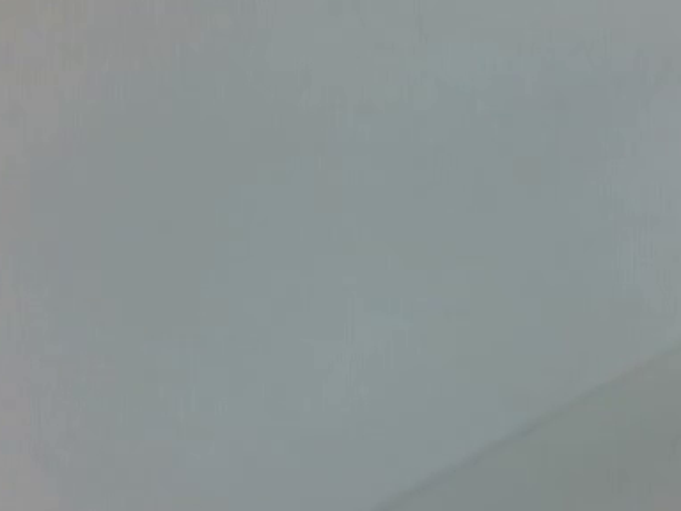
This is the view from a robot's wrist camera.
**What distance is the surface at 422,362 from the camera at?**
roughly 60.0 centimeters

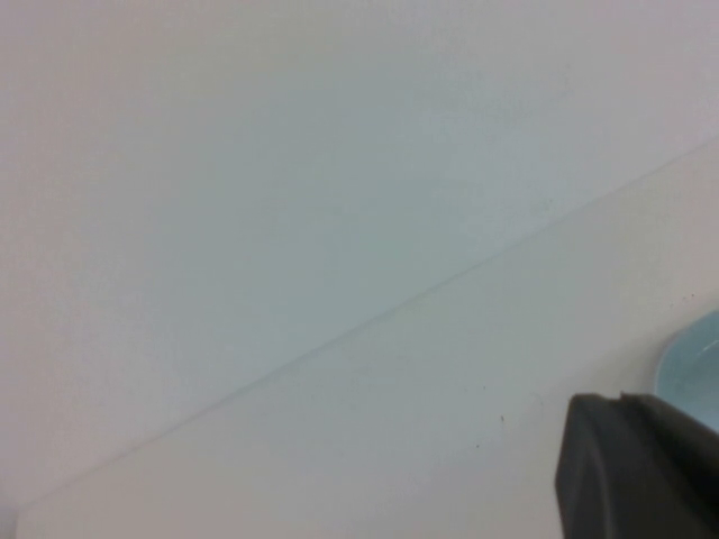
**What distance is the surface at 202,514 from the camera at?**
roughly 53.4 centimeters

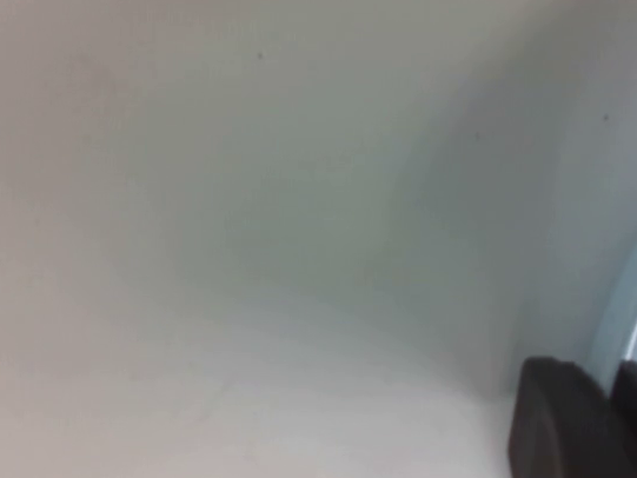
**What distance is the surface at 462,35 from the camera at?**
roughly 11.9 centimeters

